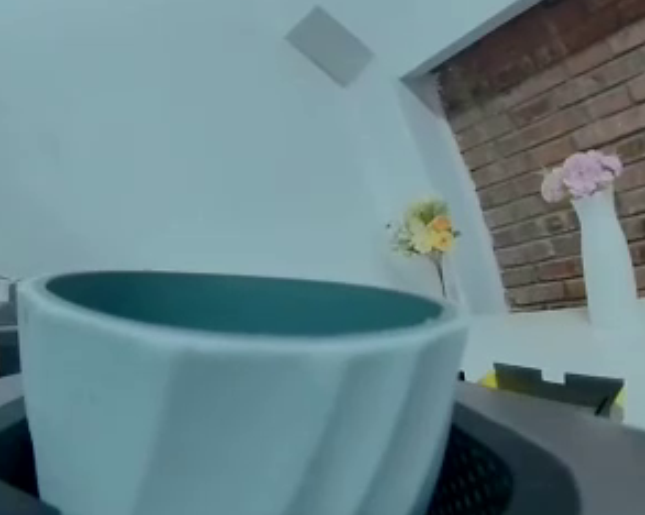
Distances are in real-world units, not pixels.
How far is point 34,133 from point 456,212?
0.979m

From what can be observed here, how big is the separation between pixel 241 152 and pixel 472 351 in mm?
629

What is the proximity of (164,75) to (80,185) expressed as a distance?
30.3 centimetres

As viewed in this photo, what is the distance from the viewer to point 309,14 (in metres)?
0.714

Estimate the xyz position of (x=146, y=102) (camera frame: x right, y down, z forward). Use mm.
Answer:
(-341, -303, 543)

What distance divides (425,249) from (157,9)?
0.817 meters

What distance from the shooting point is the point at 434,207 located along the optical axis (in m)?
0.723

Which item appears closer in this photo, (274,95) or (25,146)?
(25,146)

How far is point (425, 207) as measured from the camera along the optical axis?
0.736 metres

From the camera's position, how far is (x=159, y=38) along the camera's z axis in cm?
56.8

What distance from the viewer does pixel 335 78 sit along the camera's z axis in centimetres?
89.1

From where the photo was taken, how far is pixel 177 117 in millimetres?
585

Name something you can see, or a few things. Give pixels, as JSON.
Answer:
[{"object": "cup", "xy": [230, 443]}]

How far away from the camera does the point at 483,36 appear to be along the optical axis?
2.524 ft

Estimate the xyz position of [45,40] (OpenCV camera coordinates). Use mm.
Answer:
(-520, -408, 405)

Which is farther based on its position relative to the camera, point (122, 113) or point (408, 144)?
point (408, 144)

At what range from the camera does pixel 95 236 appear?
0.471 m

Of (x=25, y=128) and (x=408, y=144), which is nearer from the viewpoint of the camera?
(x=25, y=128)
